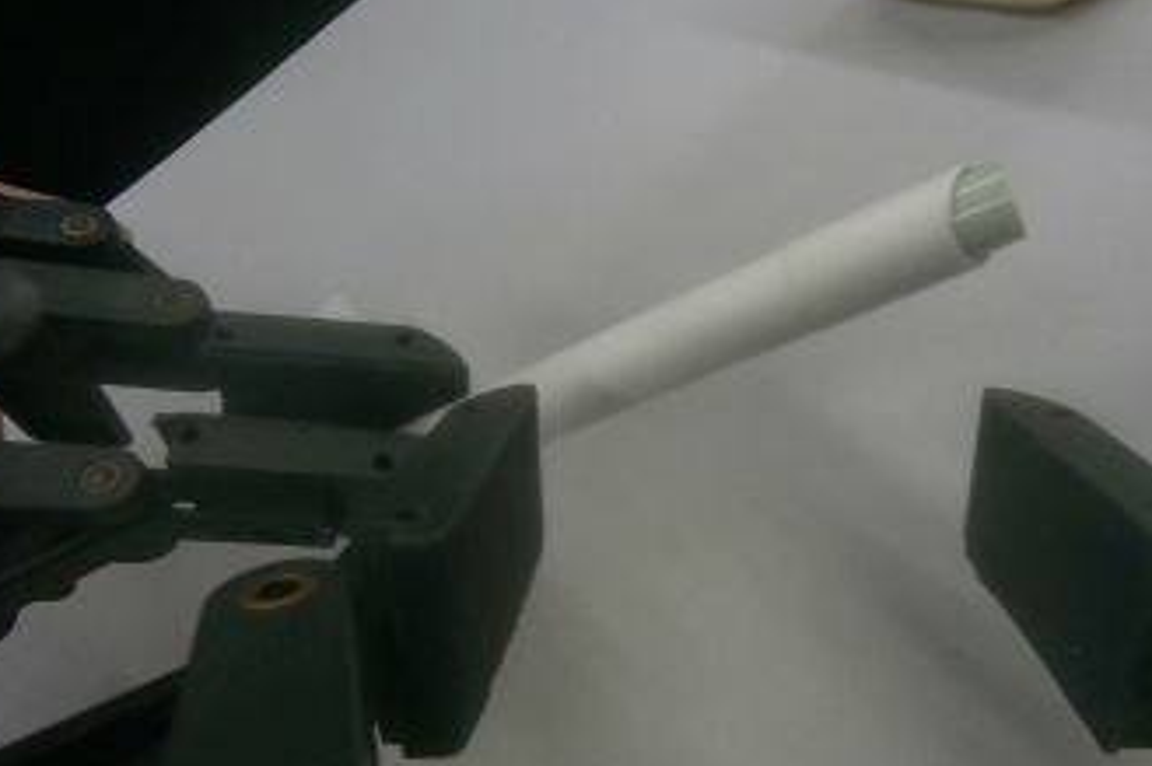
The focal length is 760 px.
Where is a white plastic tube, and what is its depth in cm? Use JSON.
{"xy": [922, 236], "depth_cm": 9.6}
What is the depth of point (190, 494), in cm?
11.1
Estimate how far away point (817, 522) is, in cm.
15.5
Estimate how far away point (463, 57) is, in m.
0.335
